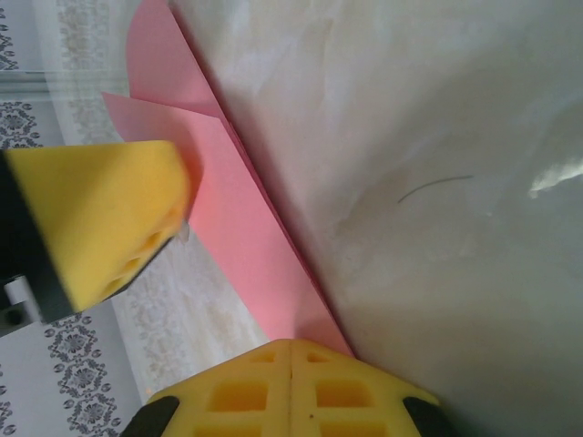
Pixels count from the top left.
### Not the pixel distance, the real one: how far is the point at [352, 302] from the point at [373, 350] (centimeters)? Roughly is fine. Answer in JSON.
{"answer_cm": 1}

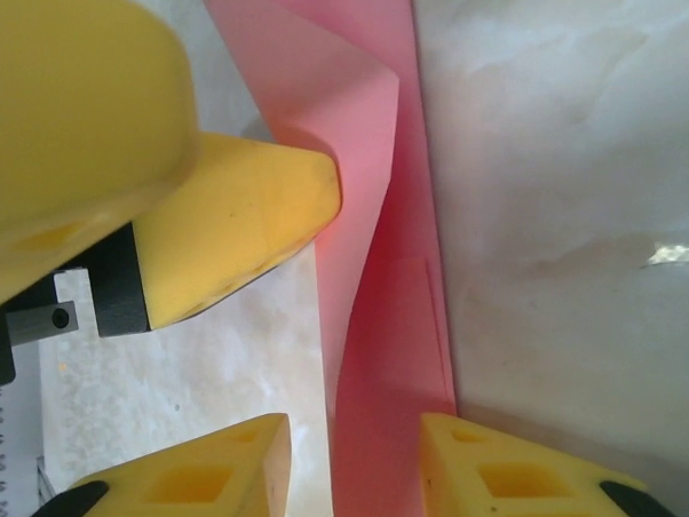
### Not the pixel distance, the real one: how far is the point at [134, 405] from the point at [256, 299] (centimeters)? Roughly is fine. Answer in JSON.
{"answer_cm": 16}

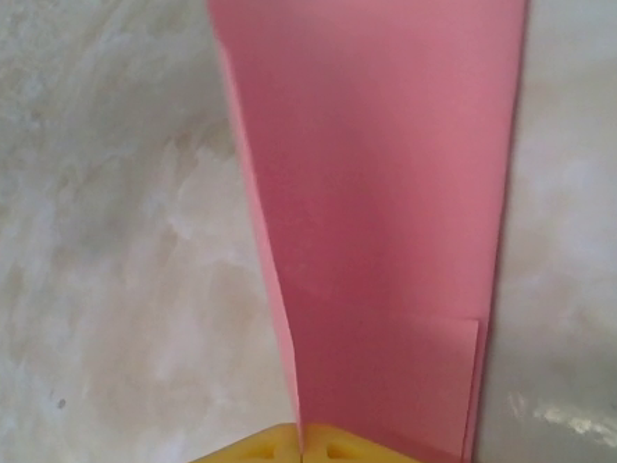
### Not the pixel distance, the real one: how far is the point at [88, 32] from the point at [95, 192] (centimeters)? Roughly is fine. Answer in JSON.
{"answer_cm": 12}

